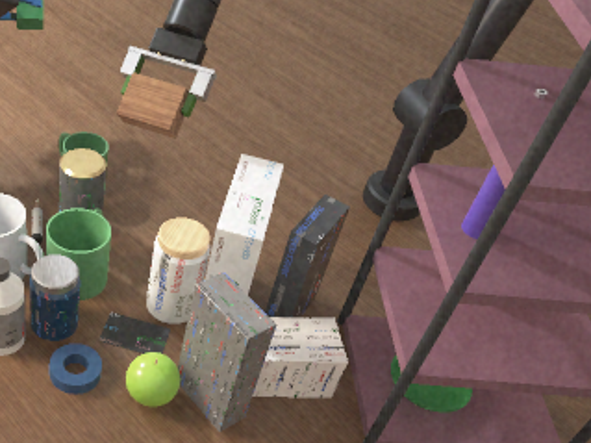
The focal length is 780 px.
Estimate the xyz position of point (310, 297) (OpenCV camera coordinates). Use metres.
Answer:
(0.018, 0.107, 1.103)

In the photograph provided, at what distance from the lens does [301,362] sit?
3.129ft

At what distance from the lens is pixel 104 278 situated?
104.9 cm

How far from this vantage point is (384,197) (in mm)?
1300

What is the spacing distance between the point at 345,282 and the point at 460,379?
1.047ft

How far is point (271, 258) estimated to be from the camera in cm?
118.7

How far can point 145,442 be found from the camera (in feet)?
2.94

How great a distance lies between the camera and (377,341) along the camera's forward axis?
108.9 centimetres

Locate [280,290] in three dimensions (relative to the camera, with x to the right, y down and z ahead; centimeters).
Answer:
(-2.1, 9.1, 103.1)

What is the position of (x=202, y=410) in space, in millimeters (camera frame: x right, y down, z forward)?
(-113, 235, 947)

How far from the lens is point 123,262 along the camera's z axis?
110.9 cm

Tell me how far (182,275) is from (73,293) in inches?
5.54

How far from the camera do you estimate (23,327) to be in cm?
93.6

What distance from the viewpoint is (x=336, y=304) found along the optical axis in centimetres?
114.6
